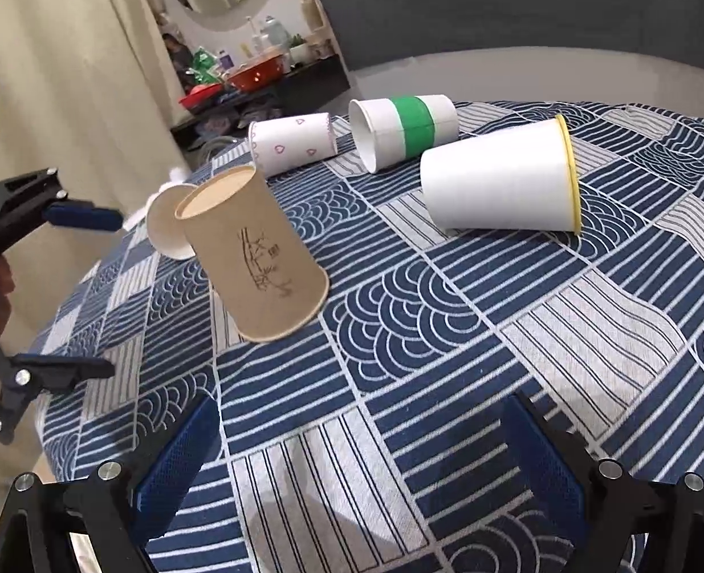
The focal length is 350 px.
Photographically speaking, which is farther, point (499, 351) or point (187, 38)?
point (187, 38)

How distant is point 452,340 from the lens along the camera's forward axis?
164 millimetres

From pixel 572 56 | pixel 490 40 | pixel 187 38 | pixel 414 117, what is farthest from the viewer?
pixel 187 38

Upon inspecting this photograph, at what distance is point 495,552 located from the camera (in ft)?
0.294

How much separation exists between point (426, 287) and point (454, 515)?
0.402 ft

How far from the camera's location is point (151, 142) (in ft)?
3.452

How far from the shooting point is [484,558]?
8.9cm

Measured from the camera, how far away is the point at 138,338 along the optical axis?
0.257m

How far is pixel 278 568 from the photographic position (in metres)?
0.106

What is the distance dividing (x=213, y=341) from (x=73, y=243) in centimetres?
98.4

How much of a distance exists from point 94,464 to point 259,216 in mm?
205

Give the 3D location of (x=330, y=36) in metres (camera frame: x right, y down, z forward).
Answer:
(-0.070, -0.811, 0.924)

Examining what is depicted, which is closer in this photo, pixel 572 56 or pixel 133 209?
pixel 572 56

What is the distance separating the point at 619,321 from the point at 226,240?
200mm

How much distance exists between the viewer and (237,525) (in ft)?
0.409

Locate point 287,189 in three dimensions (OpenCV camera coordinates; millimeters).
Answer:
(-70, -105, 365)

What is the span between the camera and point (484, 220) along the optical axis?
19.4cm

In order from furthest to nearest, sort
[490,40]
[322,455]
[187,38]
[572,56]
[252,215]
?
1. [187,38]
2. [490,40]
3. [572,56]
4. [252,215]
5. [322,455]

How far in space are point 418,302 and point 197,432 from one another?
0.432ft

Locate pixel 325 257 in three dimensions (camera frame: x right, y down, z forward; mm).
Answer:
(-19, -20, 249)

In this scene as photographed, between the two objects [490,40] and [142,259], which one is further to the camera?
[490,40]

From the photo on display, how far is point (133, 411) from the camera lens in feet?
0.647

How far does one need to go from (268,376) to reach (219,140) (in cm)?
98.3
